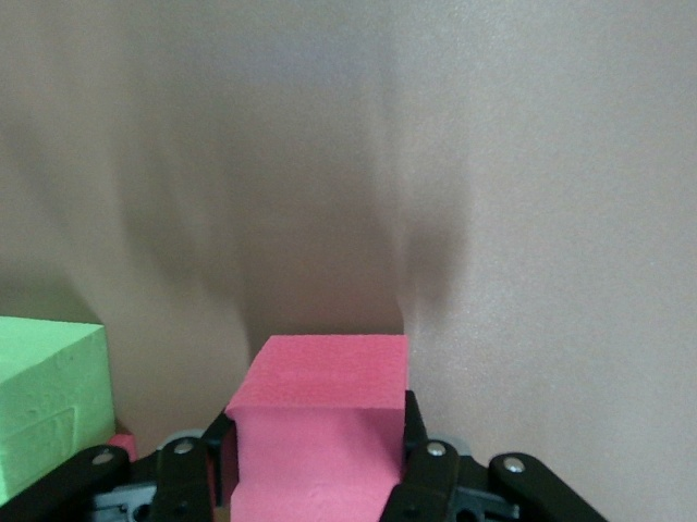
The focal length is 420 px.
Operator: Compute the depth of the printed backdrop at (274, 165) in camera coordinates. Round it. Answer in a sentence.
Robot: I can't answer that: there isn't a printed backdrop in the photo.
Operator: Along the viewing direction, how far away is the pinkish-red block at (328, 375)? Round it. Tell me briefly.
Robot: 15 cm, roughly.
